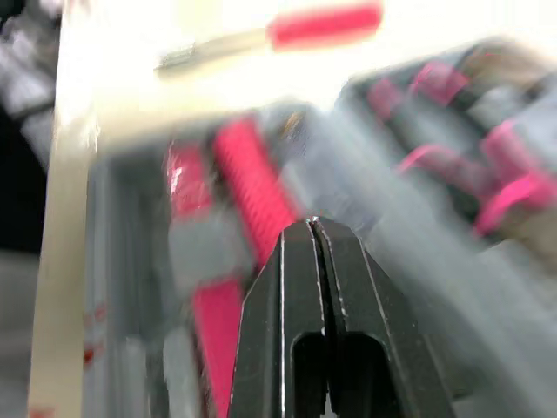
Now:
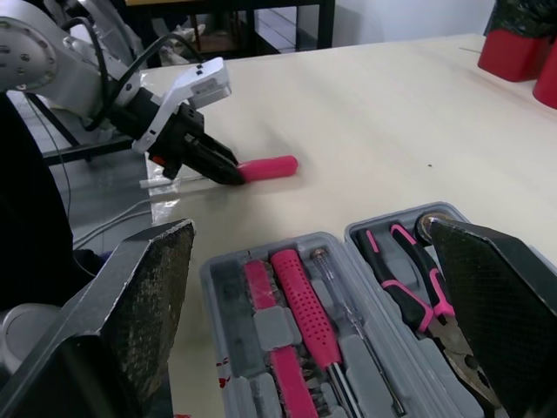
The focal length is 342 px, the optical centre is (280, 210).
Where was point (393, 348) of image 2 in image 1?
[436, 266]
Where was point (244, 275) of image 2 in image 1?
[166, 170]
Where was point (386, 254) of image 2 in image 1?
[417, 111]
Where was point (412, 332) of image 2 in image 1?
[471, 233]
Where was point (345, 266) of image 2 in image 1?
[339, 135]
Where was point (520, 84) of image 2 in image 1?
out of view
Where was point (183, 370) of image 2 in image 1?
[54, 331]
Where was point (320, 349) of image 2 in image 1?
hidden
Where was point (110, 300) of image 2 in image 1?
on the gripper
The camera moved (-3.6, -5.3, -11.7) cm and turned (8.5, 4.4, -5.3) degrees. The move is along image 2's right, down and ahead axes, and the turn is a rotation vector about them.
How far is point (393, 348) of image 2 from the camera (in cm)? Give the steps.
In image 1: (436, 266)
Lens distortion: small
With the camera's turn undone = (436, 266) rotated by (-8.5, -4.4, 5.3) degrees = (402, 330)
Shift in y = 330 − 348 = -18 px
Pixels from centre = 330 − 210 = 120 px
Depth = (focal length × move down − pixels from centre × move ahead) / shift = (342 × (-5.3) − 120 × (-11.7)) / (-18) = (-1812.6 − (-1404)) / (-18) = -408.6 / (-18) = 22.7 cm
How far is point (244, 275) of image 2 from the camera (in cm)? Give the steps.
In image 1: (166, 170)
Lens distortion: small
With the camera's turn undone = (166, 170) rotated by (-8.5, -4.4, 5.3) degrees = (139, 209)
Shift in x = 139 − 244 = -105 px
Pixels from centre = 139 − 280 = -141 px
Depth = (focal length × move right − pixels from centre × move ahead) / shift = (342 × (-3.6) − (-141) × (-11.7)) / (-105) = (-1231.2 − 1649.7) / (-105) = -2880.9 / (-105) = 27.4 cm
